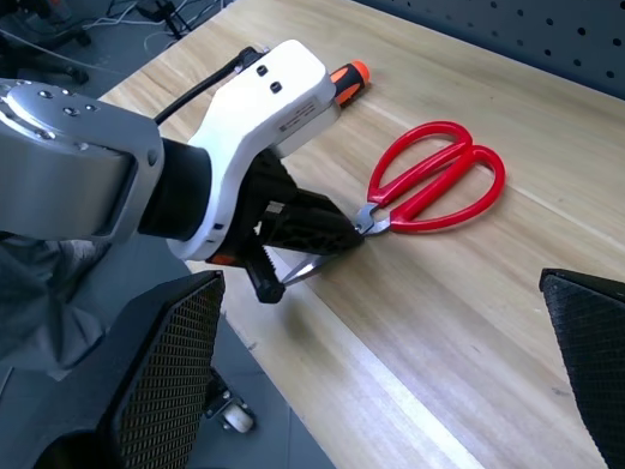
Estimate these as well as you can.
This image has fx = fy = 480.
Identify whichever of pixel [253, 215] and pixel [481, 214] lies farther from the camera.

pixel [481, 214]

Which one is farther, camera-wise: pixel [377, 257] or pixel [121, 342]?

pixel [377, 257]

Give the depth of pixel [276, 61] relative to the camera. In centimeters, please.

22

Is pixel [502, 118] out past 20 centimeters from the camera? Yes or no?

Yes.

Please determine how far apart pixel [481, 214] and pixel [253, 215] are. In centimeters, please.

14

